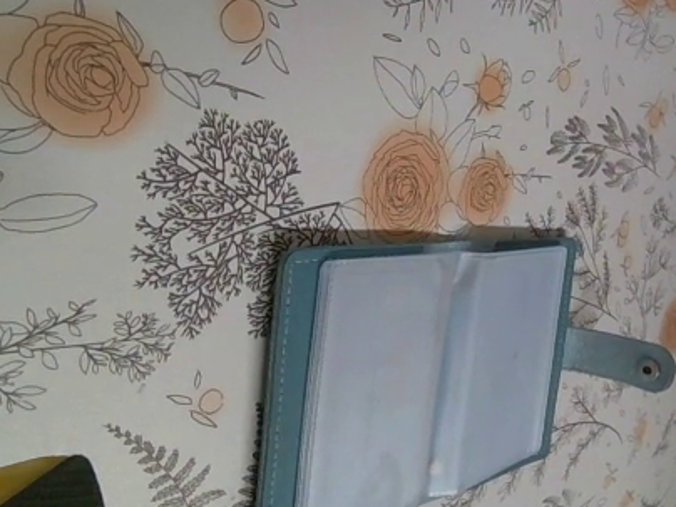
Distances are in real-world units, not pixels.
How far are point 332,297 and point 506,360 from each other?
0.324ft

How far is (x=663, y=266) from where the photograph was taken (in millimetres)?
362

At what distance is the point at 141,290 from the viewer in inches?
6.52

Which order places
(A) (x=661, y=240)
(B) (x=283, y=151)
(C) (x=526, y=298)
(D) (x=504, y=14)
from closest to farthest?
(B) (x=283, y=151) → (D) (x=504, y=14) → (C) (x=526, y=298) → (A) (x=661, y=240)

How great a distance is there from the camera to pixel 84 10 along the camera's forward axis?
0.475ft

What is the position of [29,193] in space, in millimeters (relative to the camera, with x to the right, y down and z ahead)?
(-66, -13, 146)

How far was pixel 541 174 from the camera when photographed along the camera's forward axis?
0.27 meters

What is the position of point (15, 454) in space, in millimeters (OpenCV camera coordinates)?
(-72, 45, 155)

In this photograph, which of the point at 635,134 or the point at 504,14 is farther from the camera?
the point at 635,134

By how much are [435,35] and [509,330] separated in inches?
4.59

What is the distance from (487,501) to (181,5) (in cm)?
23.6

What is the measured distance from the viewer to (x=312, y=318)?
19.2 centimetres

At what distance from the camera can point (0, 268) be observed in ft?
0.48

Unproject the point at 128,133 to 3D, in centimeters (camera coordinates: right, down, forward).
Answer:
(-4.8, -2.8, 15.6)

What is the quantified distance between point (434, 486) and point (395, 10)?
0.17 metres

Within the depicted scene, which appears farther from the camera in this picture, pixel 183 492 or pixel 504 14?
pixel 504 14

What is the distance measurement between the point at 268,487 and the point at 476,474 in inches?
3.96

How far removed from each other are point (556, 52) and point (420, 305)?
0.12m

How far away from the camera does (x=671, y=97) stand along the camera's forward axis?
32.8cm

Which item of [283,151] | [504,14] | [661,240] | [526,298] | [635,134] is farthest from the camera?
[661,240]

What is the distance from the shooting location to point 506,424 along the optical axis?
0.873 ft

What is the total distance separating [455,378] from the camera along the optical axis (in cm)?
23.9

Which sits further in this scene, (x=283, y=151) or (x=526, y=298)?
(x=526, y=298)
